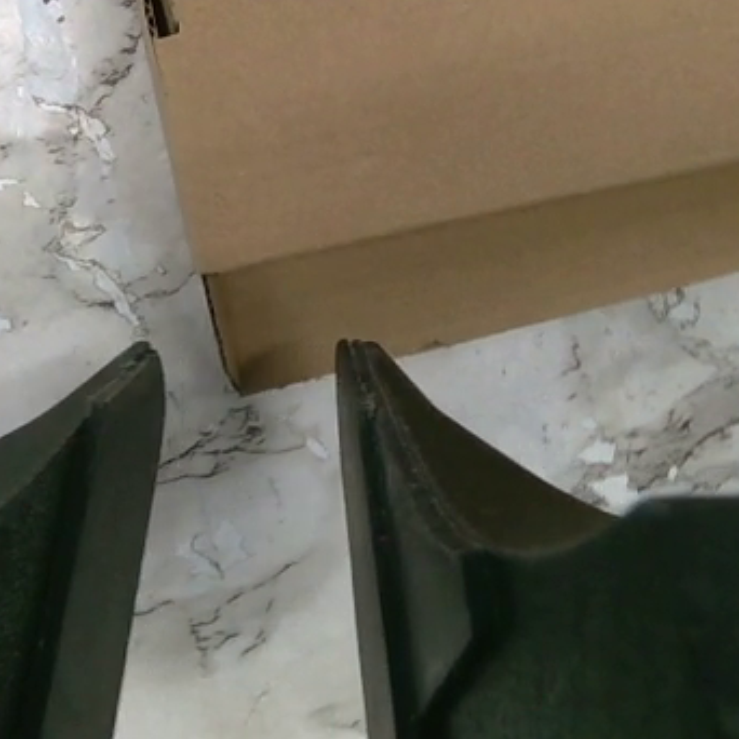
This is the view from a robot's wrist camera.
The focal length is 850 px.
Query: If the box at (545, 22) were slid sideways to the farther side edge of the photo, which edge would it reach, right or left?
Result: left
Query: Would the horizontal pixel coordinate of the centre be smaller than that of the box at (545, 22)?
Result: yes
